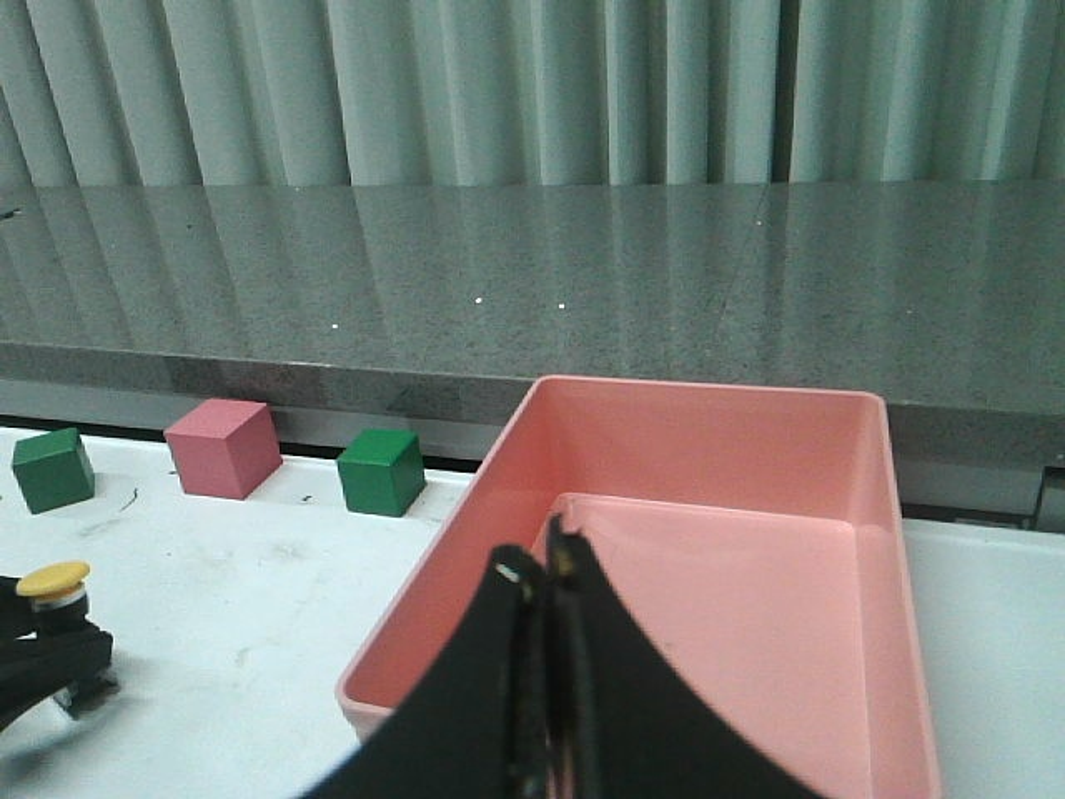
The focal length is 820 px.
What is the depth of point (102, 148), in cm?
149.0
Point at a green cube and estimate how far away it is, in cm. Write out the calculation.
Pixel: (383, 473)
Edges: (381, 430), (381, 515)
Apparent size = 515 − 430 = 85 px
Actual size ≈ 6.8 cm
Depth = focal length × actual size ÷ apparent size = 820 × 6.8 ÷ 85 = 65.6 cm
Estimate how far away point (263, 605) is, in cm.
56.7
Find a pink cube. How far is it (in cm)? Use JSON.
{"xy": [223, 445], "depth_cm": 66.1}
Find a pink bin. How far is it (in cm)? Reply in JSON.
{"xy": [734, 506], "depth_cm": 60.5}
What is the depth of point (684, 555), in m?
0.565
